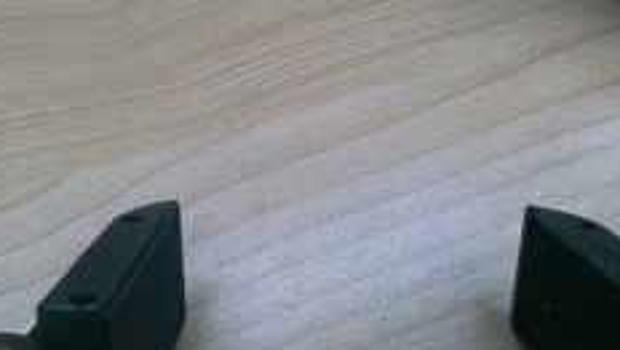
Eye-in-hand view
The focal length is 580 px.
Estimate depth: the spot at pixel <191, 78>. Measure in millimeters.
140
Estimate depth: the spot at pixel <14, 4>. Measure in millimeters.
152
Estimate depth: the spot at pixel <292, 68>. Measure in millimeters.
143
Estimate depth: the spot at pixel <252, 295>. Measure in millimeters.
112
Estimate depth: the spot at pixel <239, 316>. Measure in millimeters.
109
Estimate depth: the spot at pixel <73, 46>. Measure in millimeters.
144
